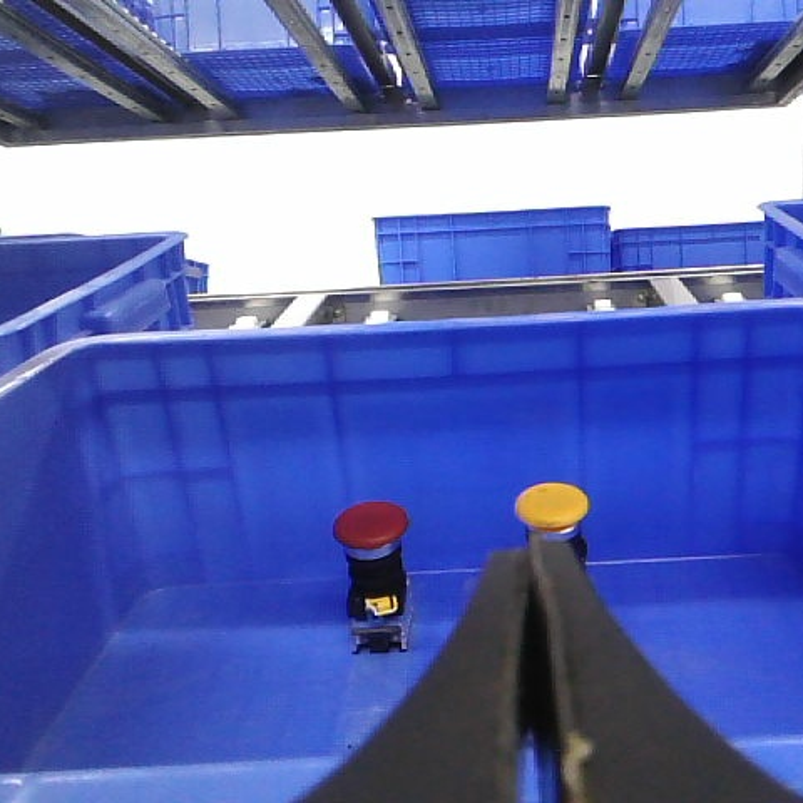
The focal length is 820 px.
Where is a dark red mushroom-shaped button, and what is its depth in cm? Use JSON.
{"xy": [370, 526], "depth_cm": 42.3}
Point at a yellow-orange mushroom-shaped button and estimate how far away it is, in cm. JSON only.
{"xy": [551, 506], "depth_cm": 42.6}
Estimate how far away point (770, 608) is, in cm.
46.3
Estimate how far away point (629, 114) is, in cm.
213.1
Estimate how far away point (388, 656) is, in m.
0.441
